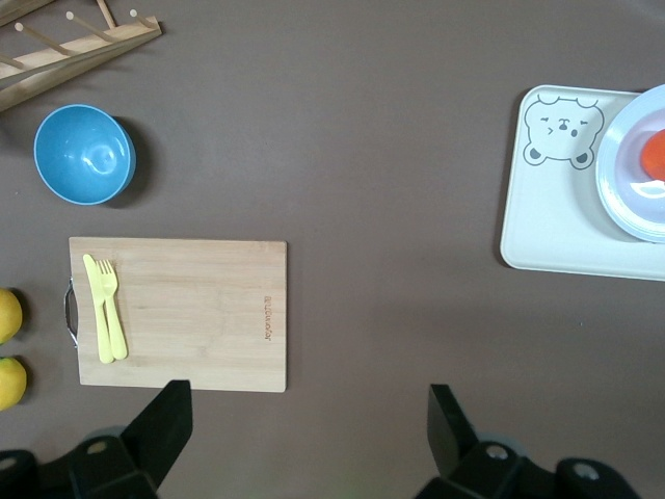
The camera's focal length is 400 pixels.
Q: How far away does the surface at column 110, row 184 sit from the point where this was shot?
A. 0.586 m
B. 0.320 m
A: A
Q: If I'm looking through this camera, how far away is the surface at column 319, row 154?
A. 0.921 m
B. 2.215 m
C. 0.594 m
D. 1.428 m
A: C
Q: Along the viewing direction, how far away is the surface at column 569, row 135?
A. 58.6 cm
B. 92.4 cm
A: A
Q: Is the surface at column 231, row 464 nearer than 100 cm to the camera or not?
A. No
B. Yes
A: B
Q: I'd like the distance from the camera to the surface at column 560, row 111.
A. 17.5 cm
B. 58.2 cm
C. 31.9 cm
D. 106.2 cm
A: B
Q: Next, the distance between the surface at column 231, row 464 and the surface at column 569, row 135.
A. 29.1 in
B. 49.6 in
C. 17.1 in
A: A
